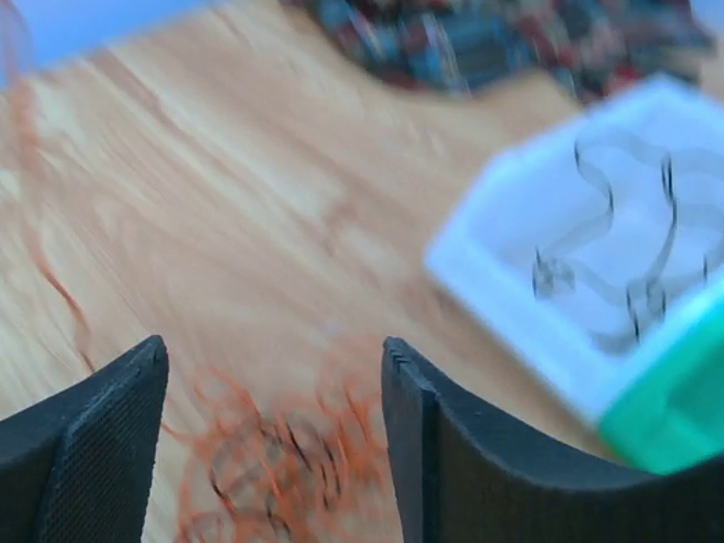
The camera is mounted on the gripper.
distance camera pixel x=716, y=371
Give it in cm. 28.8
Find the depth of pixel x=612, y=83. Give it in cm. 49.1
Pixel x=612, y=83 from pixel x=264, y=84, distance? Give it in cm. 28.2
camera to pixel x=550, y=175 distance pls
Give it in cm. 33.9
